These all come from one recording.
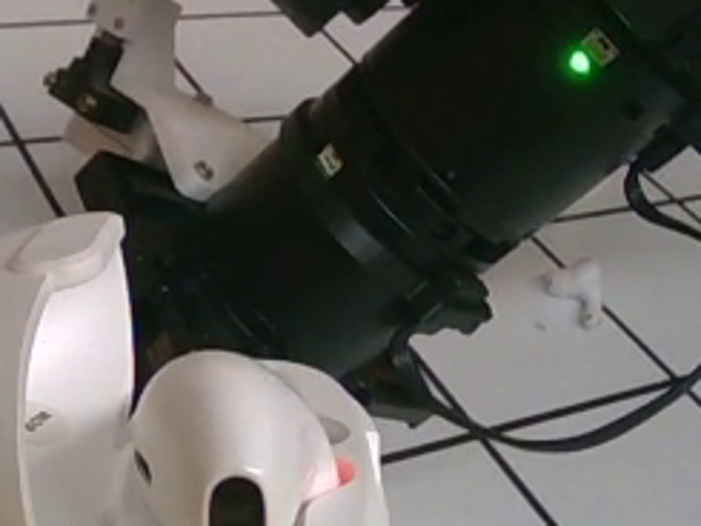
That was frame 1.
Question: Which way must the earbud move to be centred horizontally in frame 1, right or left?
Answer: right

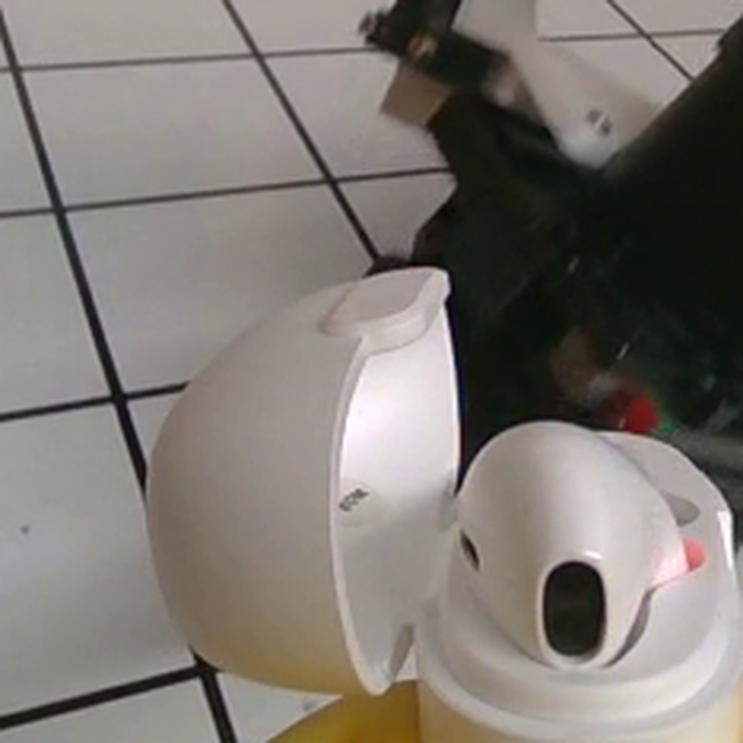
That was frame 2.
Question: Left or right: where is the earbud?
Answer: right

